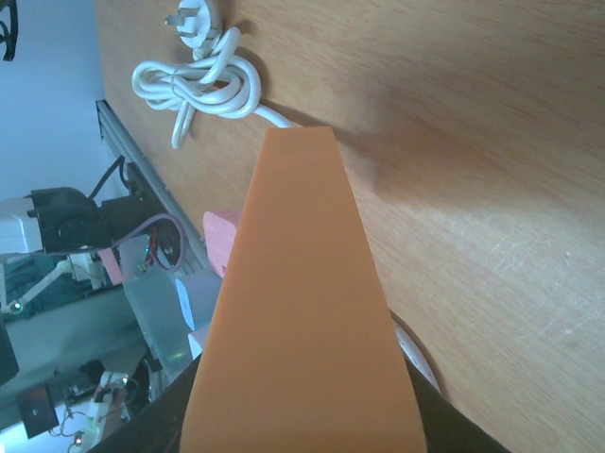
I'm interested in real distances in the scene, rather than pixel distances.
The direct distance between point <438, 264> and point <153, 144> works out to 438 mm.
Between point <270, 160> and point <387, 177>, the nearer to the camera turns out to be point <270, 160>.
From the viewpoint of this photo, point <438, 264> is 176 mm away.
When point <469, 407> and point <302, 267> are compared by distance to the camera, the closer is point <302, 267>.
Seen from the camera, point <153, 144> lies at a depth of 502 mm.
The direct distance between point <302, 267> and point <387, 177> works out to 122 mm.
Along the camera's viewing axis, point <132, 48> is 469 mm out.
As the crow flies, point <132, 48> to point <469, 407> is 519 mm.
